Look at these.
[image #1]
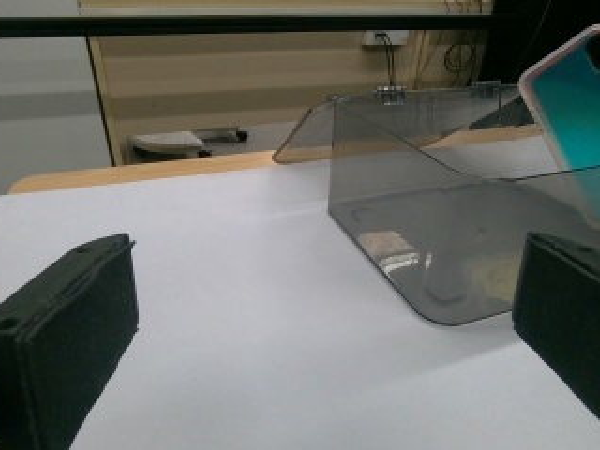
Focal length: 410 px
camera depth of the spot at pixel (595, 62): 32.8cm.
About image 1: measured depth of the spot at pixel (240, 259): 29.8cm.
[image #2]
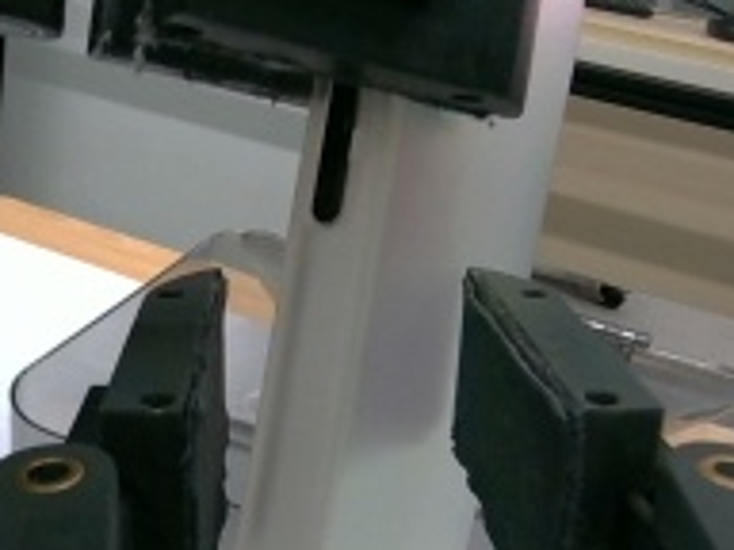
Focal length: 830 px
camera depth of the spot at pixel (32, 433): 21.5cm.
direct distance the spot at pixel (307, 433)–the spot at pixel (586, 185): 142.9cm.
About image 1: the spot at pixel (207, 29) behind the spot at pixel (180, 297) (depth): 74.3cm.
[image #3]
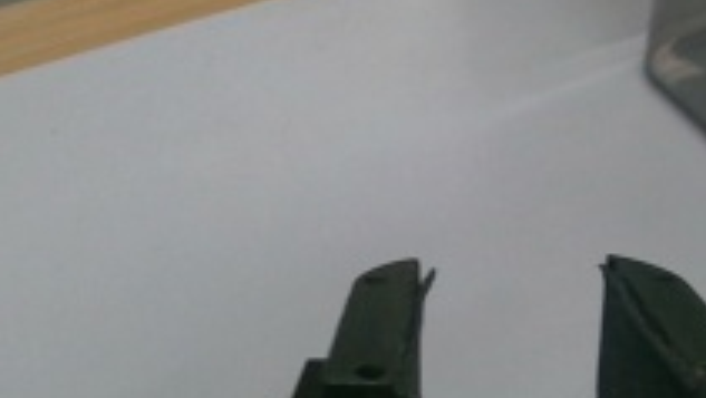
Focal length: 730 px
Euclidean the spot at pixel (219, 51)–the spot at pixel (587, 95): 13.2cm.
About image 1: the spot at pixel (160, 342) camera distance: 22.7cm.
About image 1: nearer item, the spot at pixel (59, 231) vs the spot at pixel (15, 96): The spot at pixel (59, 231).
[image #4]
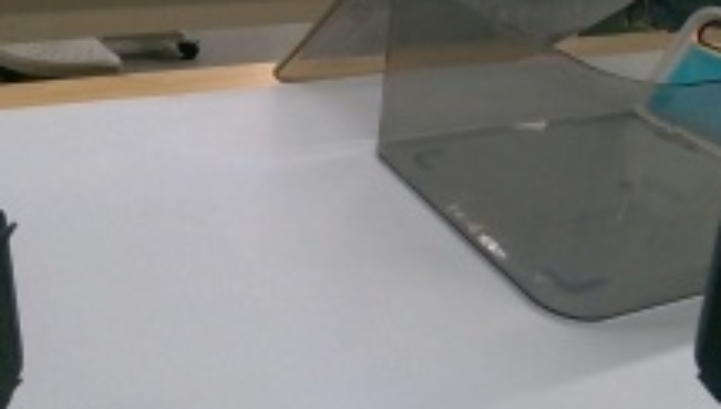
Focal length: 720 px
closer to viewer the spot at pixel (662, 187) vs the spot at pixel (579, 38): The spot at pixel (662, 187).
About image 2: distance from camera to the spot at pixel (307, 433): 8.1cm.
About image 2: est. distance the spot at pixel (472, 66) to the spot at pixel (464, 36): 0.3cm.
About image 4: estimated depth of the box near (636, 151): 25.1cm.
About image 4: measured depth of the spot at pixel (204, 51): 219.7cm.
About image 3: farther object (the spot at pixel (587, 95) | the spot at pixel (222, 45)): The spot at pixel (222, 45).
